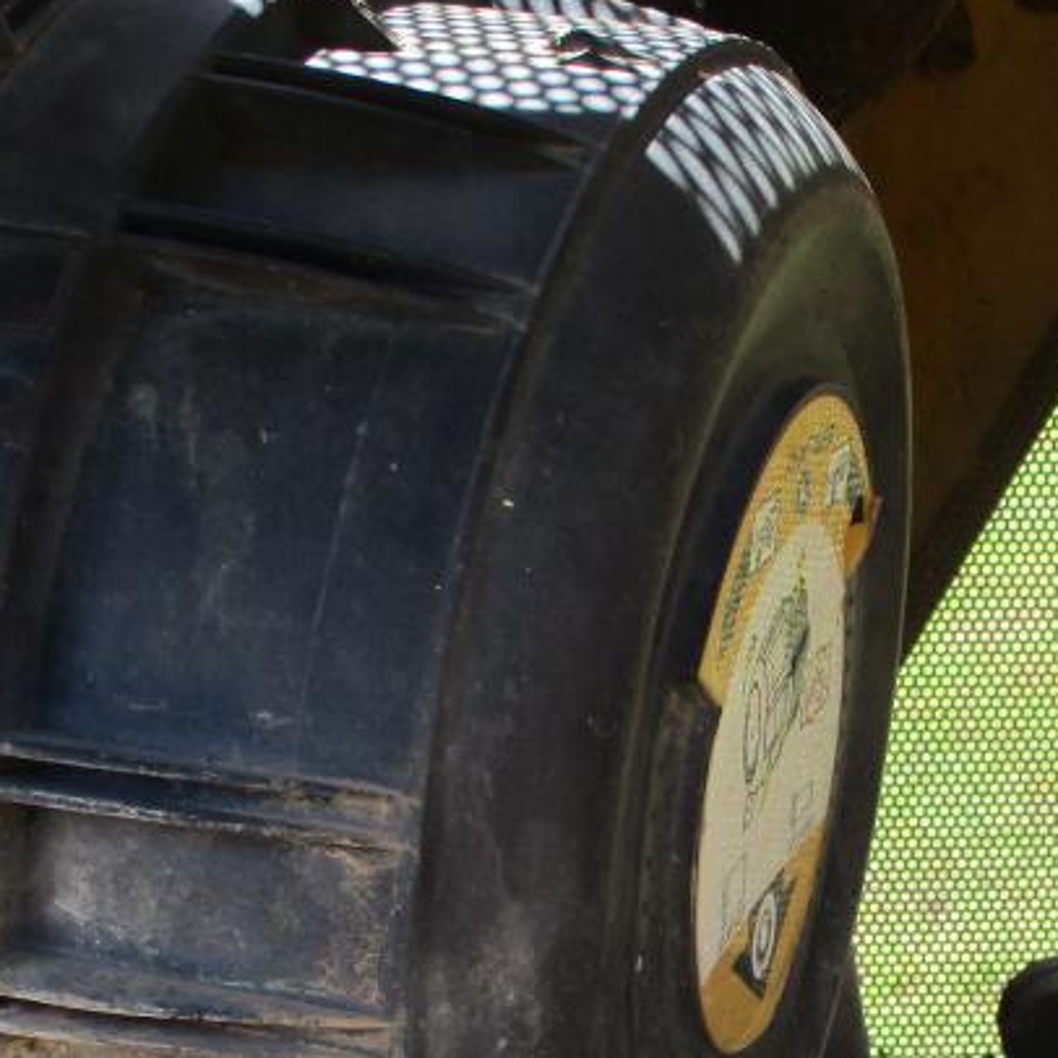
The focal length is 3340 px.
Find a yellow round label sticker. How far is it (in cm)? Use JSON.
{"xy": [777, 717], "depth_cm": 83.2}
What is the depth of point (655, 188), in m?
0.737
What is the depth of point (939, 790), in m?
1.502
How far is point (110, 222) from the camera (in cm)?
71.1
